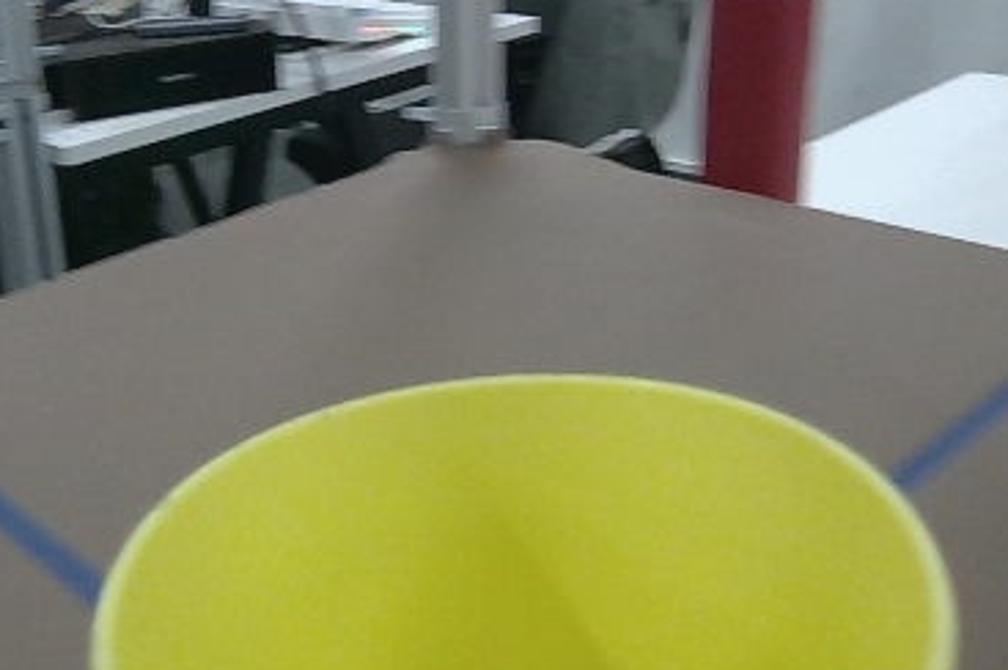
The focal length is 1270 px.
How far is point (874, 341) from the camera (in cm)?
54.8
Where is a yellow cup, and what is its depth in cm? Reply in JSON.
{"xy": [520, 605], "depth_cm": 13.6}
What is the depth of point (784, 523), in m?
0.120
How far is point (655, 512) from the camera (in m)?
0.130
